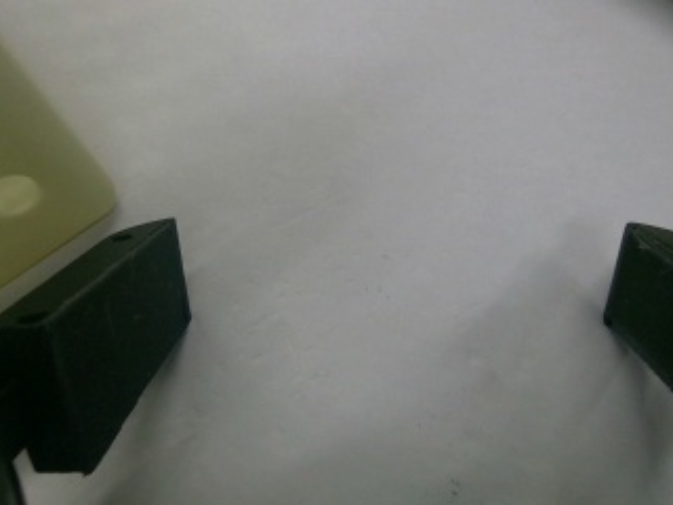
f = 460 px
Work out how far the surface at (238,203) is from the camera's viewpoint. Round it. Somewhere near 4 in.
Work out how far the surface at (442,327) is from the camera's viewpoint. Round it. Somewhere near 4 in.
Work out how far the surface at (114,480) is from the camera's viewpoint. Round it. Somewhere near 3 in.
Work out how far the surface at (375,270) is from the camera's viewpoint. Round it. Somewhere near 4 in.
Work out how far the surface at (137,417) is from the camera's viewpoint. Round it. Somewhere near 4 in.
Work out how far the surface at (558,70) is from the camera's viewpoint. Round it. Somewhere near 5 in.
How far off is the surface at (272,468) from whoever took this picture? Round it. Looks like 3 in.
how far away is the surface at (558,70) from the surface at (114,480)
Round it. Somewhere around 6 in.
